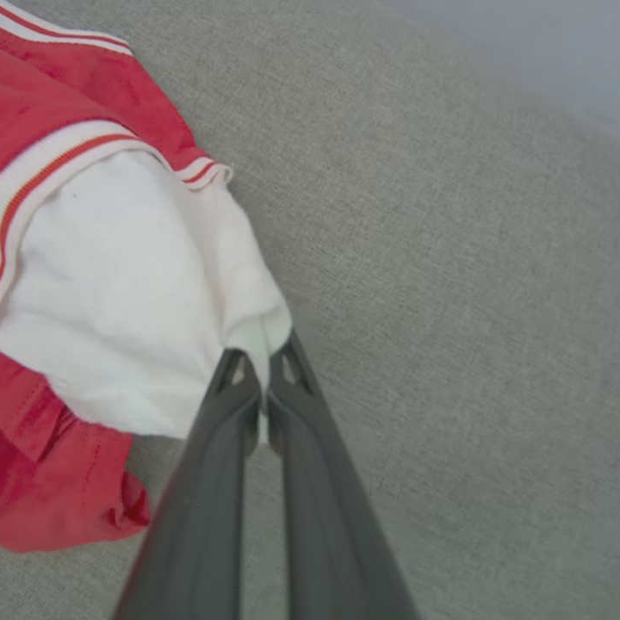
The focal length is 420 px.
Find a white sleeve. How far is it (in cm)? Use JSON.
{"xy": [145, 291], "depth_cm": 11.6}
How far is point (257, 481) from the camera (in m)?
0.181
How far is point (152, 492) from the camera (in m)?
0.176
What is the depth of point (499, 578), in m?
0.187
